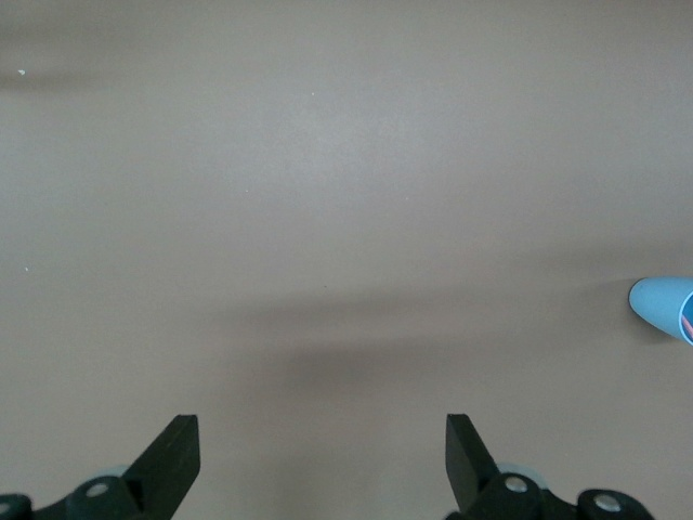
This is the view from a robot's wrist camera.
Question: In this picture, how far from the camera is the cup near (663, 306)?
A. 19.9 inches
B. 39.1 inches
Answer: A. 19.9 inches

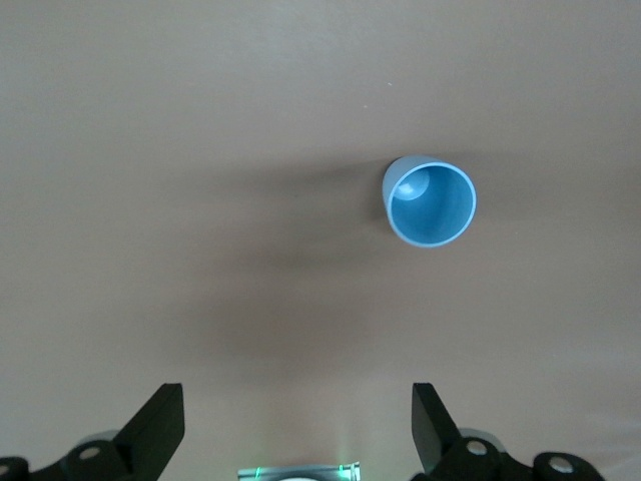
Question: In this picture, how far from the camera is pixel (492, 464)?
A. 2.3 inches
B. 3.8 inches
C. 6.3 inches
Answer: B. 3.8 inches

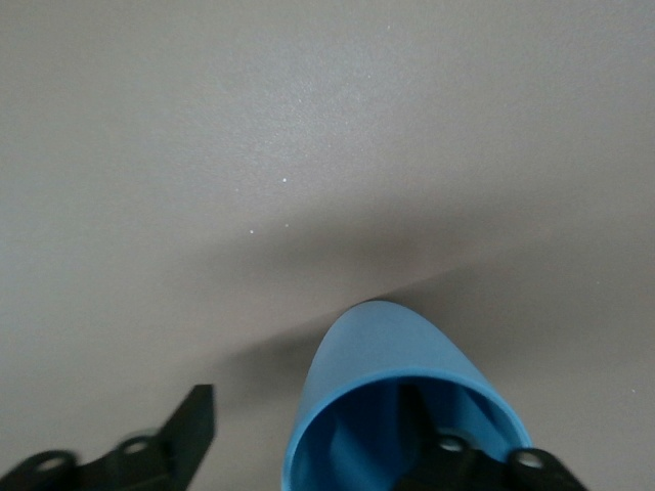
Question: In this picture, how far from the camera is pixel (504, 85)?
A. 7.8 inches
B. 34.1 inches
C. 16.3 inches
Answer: A. 7.8 inches

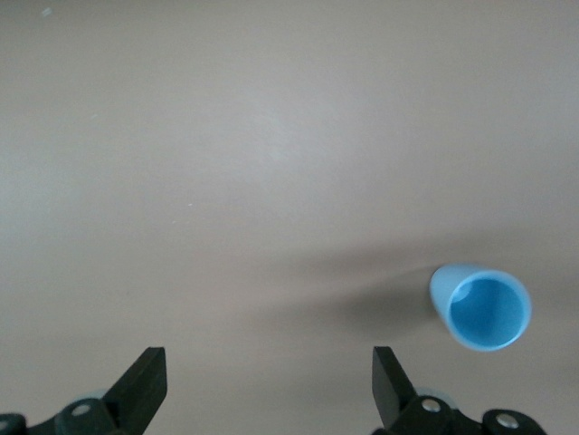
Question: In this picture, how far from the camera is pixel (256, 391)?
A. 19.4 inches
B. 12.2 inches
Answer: A. 19.4 inches

